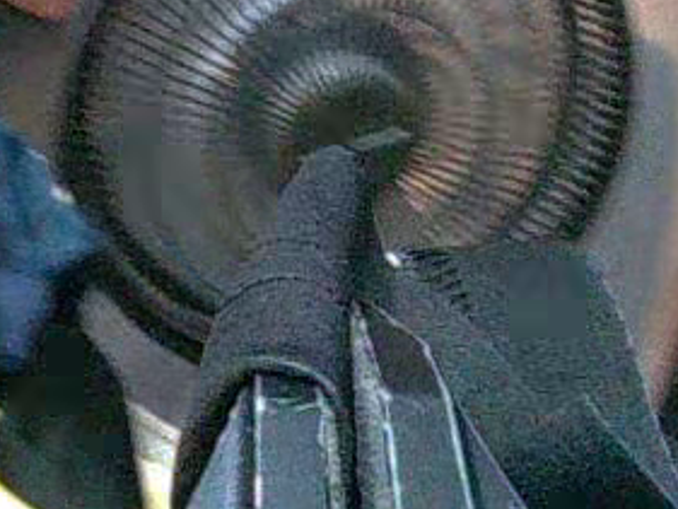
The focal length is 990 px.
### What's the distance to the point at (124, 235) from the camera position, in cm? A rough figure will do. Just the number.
54

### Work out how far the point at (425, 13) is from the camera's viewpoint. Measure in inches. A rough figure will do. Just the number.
22

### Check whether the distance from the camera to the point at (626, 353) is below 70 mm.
Nope

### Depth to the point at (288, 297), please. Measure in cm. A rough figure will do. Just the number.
10

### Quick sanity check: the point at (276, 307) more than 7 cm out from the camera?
Yep

